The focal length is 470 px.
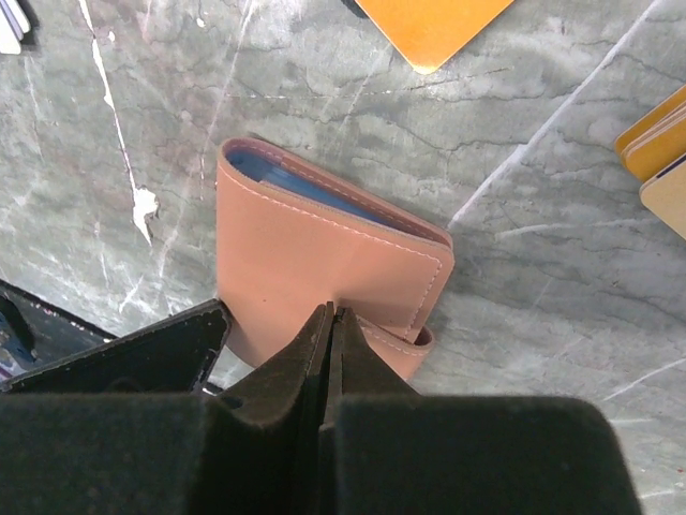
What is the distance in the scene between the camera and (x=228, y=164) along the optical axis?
137 mm

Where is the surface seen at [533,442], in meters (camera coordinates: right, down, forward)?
(0.013, 0.012, 0.031)

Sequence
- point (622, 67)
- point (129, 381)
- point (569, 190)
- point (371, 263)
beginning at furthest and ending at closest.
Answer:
point (129, 381)
point (371, 263)
point (569, 190)
point (622, 67)

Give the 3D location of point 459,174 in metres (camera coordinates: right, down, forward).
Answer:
(0.031, -0.022, 0.123)

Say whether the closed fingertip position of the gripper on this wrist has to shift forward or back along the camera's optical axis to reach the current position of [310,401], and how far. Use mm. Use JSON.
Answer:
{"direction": "back", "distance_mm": 73}

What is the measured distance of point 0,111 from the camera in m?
0.20

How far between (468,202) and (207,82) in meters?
0.09

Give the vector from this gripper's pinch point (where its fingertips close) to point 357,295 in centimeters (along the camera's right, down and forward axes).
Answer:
(0.7, -0.6, -0.3)

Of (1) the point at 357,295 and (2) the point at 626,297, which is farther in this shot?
(1) the point at 357,295

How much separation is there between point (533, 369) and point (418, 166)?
82 millimetres

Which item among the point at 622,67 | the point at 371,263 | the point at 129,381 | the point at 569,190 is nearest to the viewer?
the point at 622,67

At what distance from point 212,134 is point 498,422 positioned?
14.1 cm

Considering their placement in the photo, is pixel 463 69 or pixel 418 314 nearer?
pixel 463 69

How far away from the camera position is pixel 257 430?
0.143 ft

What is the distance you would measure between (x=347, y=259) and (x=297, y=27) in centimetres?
6.4

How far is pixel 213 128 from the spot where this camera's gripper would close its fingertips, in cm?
7.1

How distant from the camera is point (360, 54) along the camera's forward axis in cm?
11.4

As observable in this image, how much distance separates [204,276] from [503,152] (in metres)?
0.14

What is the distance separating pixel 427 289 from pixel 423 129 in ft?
0.15

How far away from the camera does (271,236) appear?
0.14 meters

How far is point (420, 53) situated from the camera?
102mm

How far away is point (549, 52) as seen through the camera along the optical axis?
0.316 feet

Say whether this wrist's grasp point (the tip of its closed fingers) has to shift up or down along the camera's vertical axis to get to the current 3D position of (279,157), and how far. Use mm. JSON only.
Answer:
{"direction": "up", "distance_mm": 49}

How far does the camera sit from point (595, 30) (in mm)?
91

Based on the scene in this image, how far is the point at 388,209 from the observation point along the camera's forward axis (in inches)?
5.38

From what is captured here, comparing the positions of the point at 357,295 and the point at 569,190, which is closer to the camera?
the point at 569,190

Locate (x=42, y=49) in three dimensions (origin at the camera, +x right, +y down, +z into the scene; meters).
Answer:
(-0.104, -0.072, 0.161)
